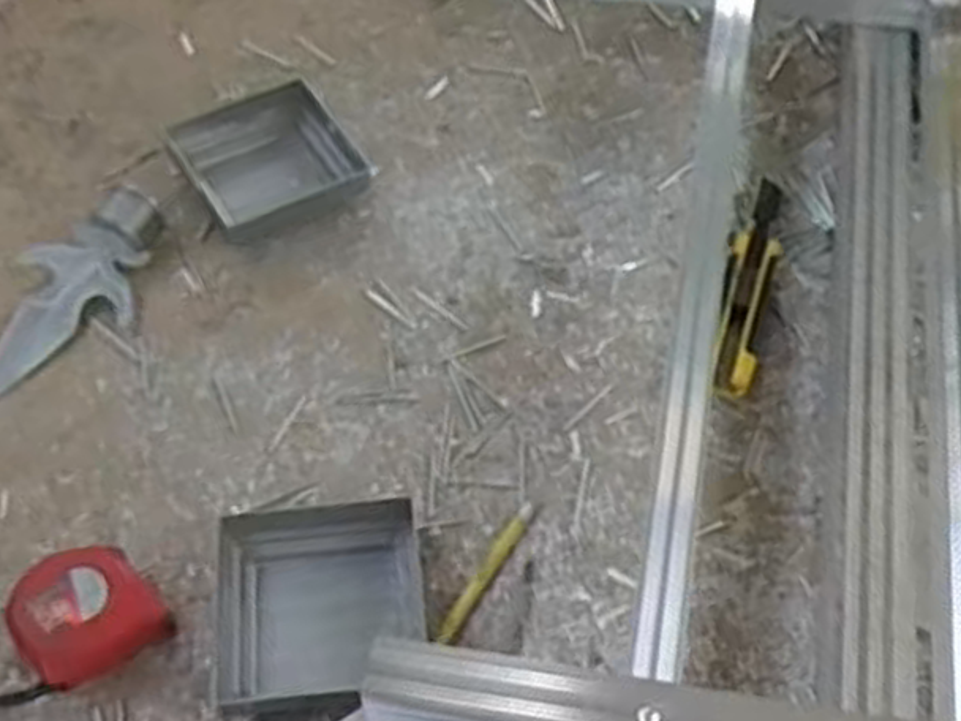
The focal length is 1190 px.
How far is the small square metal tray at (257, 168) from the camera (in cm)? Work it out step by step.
Edge pixels: (193, 188), (344, 131)
Physical span ≈ 10.4 cm
Apparent span = √((344 − 193)² + (188 − 131)²) = 161 px
Distance from the camera = focal length × physical span / apparent span = 1190 × 10.4 / 161 = 76.9 cm
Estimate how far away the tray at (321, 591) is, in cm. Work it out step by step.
Edge pixels: (306, 507), (306, 702)
Physical span ≈ 9.9 cm
Apparent span = 702 − 507 = 195 px
Distance from the camera = focal length × physical span / apparent span = 1190 × 9.9 / 195 = 60.4 cm
